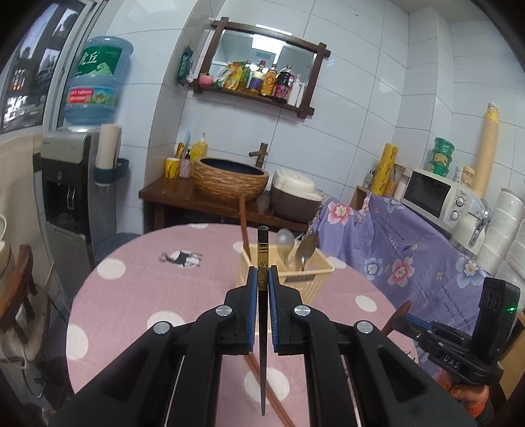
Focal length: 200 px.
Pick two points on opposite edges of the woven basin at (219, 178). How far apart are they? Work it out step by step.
Actual size ≈ 34.0 cm
Opposite edges: (192, 173), (264, 188)
Apparent size = √((264 - 192)² + (188 - 173)²) = 74 px
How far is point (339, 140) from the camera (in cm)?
121.1
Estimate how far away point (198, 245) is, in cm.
53.3
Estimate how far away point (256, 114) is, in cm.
109.8
